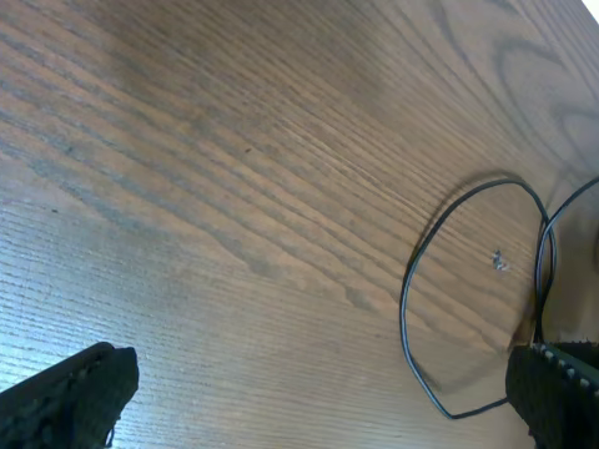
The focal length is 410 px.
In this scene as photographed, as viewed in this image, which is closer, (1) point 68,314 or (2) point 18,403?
(2) point 18,403

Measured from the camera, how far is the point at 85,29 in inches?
8.24

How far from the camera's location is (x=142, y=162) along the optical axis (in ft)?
0.756

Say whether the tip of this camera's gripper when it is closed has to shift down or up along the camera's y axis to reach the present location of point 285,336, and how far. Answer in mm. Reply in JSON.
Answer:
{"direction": "down", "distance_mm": 45}

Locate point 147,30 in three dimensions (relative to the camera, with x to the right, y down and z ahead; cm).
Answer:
(-8.1, -10.4, 22.1)

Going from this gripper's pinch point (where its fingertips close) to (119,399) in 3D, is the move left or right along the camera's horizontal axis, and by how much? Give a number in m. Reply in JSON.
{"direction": "left", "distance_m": 0.047}

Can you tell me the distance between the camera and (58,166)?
0.700ft

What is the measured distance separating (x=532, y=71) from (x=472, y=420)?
34.7 centimetres

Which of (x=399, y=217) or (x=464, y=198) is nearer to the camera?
(x=399, y=217)

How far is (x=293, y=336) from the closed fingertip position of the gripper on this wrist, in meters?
0.202

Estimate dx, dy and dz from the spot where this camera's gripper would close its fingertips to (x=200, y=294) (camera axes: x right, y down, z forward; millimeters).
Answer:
(-66, 10, 161)

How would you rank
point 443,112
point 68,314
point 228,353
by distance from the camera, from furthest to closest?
point 443,112 > point 228,353 > point 68,314

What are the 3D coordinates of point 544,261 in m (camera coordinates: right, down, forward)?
(0.261, 0.039, 0.414)

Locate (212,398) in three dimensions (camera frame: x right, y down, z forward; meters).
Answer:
(-0.057, 0.115, 0.271)

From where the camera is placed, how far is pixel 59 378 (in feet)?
0.252

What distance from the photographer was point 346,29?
27.1 centimetres

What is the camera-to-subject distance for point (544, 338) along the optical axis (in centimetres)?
43.6

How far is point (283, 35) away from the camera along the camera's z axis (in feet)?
0.833

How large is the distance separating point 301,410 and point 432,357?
0.132m

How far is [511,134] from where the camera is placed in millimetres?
361

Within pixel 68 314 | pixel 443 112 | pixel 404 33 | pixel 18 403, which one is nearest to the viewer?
pixel 18 403

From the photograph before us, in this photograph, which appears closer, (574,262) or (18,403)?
(18,403)

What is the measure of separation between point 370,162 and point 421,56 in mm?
92

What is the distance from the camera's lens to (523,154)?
14.64 inches

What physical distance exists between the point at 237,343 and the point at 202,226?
0.083 meters

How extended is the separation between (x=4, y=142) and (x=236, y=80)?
0.122m

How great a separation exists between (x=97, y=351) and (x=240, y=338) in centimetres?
19.0
